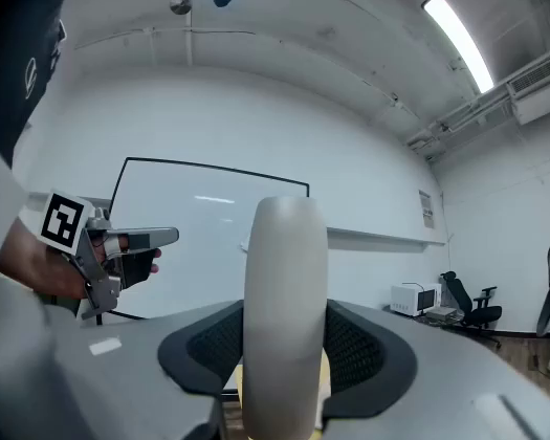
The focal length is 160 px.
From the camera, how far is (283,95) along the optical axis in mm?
1450

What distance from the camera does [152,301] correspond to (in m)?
0.67

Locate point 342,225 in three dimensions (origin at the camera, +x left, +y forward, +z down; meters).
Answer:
(-0.547, 1.225, 0.044)

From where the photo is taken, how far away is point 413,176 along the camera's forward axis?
1.75 metres

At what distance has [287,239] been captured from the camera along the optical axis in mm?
87

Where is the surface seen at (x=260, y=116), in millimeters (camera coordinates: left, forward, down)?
(138, 1256, -896)

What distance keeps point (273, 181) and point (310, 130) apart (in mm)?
817

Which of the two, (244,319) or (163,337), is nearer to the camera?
(163,337)

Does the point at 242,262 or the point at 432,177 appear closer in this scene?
the point at 242,262

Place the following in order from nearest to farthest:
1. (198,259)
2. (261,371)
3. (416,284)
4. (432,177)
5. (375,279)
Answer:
1. (261,371)
2. (198,259)
3. (416,284)
4. (375,279)
5. (432,177)

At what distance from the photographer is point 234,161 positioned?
1.07 meters

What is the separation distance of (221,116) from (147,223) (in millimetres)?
957

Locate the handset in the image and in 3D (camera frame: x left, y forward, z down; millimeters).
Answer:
(283, 321), at (-4, 74, 53)

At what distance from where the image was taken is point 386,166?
160.9 cm

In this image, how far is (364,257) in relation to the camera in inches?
54.65

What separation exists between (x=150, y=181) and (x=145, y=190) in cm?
5.8

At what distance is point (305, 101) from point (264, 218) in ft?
6.50

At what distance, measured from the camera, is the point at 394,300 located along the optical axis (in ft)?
3.69
